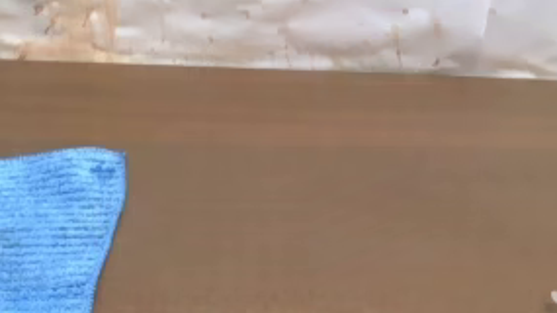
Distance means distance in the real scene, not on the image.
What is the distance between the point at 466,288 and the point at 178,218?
18.0 cm

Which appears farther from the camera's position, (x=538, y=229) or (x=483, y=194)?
(x=483, y=194)

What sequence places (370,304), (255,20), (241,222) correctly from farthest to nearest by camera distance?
(255,20)
(241,222)
(370,304)

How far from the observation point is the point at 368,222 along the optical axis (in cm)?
41.4

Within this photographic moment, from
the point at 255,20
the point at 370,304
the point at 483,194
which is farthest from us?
the point at 255,20

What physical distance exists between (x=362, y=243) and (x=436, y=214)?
0.066 metres

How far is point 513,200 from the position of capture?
449 millimetres

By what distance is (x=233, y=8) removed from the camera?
23.16 inches

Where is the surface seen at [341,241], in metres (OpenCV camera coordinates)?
(0.039, 0.053, 0.396)

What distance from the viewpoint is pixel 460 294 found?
1.188 feet

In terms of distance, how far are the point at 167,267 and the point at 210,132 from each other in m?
0.158

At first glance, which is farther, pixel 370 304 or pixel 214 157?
pixel 214 157

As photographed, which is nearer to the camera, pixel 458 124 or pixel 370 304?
pixel 370 304

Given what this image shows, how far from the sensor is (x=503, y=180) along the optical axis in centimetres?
46.9

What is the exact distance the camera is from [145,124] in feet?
1.656

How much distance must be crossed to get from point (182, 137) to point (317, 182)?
11.4 cm

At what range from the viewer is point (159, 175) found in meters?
0.445

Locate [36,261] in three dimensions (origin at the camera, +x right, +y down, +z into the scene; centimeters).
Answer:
(-13.4, 5.8, 35.5)

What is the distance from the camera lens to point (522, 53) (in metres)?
0.634

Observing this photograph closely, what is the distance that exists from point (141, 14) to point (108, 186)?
0.739 ft

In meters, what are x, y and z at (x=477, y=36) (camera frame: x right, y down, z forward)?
(0.198, -0.119, 0.620)

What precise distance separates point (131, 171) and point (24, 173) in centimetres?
7.0

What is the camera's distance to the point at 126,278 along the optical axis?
35.5cm
